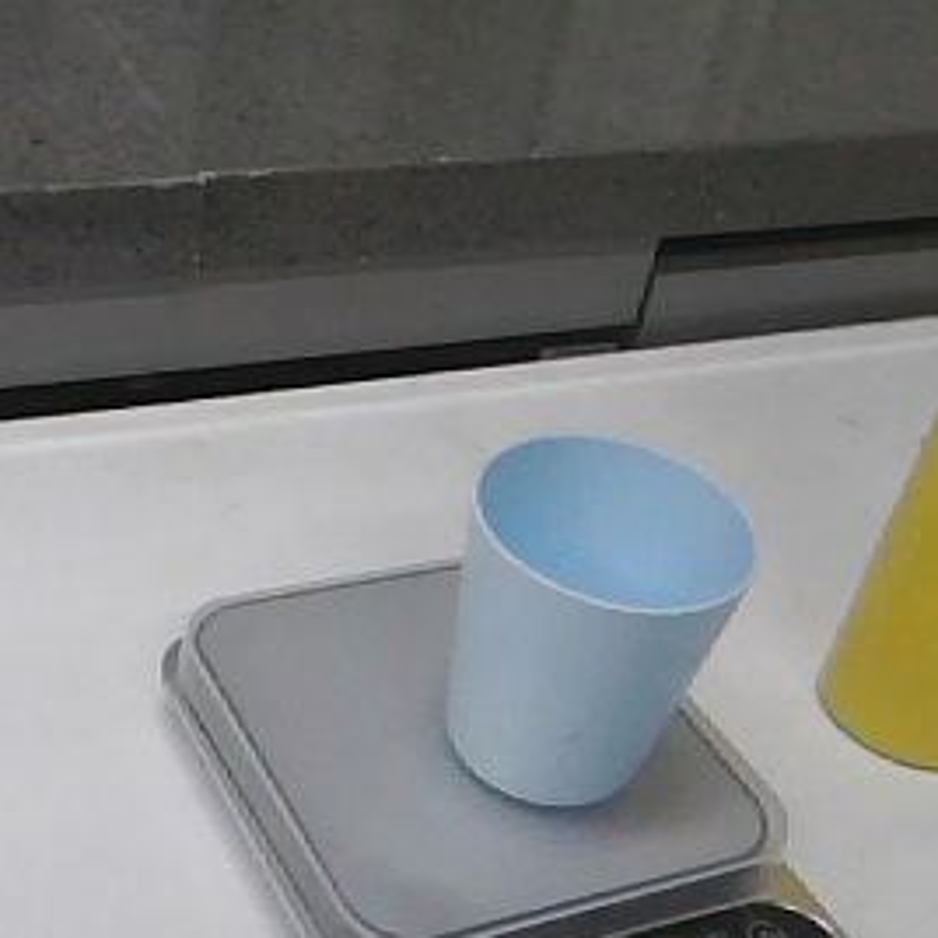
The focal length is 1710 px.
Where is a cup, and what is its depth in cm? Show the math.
Pixel: (607, 558)
Endpoints: (560, 804), (632, 444)
Apparent size = sqrt((632 - 560)^2 + (804 - 444)^2) = 367 px
Real size ≈ 10.0 cm
Distance from the camera = focal length * real size / apparent size = 1710 * 10.0 / 367 = 46.6 cm
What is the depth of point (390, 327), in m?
0.70
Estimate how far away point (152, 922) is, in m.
0.48
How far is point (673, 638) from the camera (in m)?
0.43
